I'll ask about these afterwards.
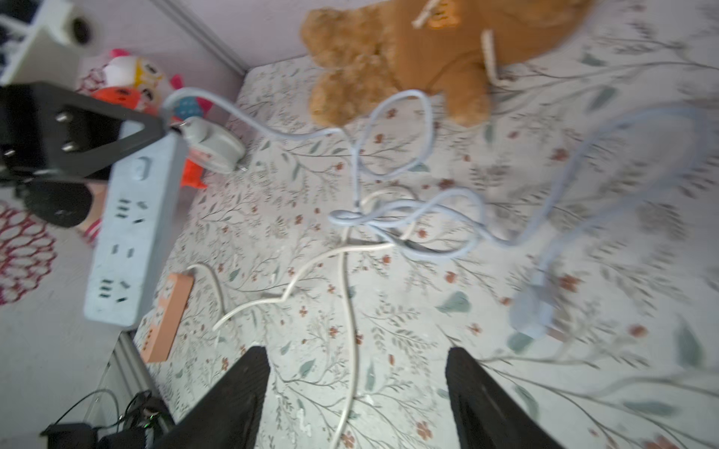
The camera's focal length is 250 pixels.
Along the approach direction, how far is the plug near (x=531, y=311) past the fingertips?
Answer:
10.7 centimetres or so.
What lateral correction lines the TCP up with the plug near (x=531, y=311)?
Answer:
It's 15.6 centimetres to the right.
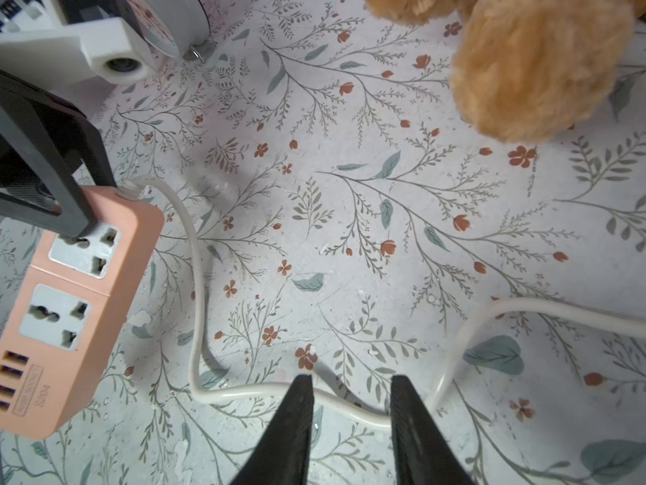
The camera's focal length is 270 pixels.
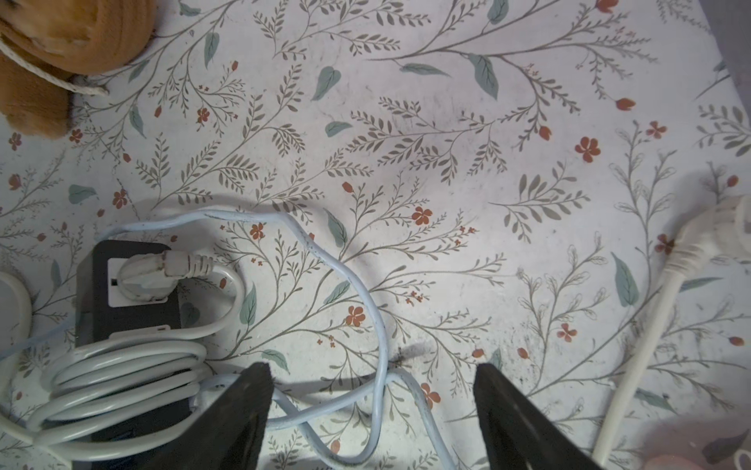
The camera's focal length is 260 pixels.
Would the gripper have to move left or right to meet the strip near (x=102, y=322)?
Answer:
For the strip near (x=102, y=322), it's left.
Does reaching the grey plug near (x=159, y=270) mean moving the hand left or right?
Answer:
Looks like left.
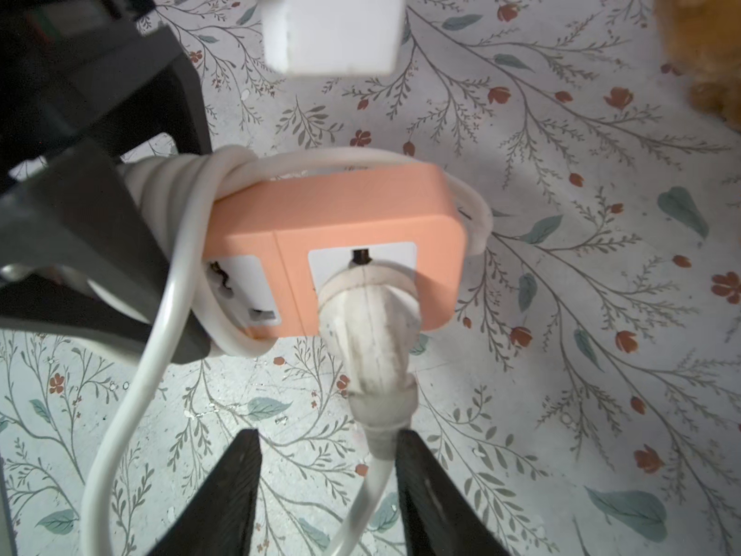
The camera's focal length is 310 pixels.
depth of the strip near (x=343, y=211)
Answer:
The strip near (x=343, y=211) sits about 9.2 centimetres away.
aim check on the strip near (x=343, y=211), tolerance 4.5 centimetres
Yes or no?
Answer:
no
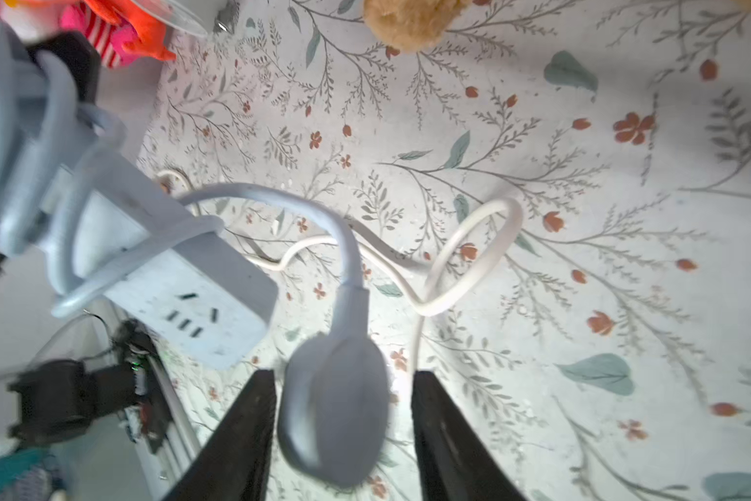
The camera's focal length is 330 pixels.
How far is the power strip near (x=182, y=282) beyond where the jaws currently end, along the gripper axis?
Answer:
Around 4.6 centimetres forward.
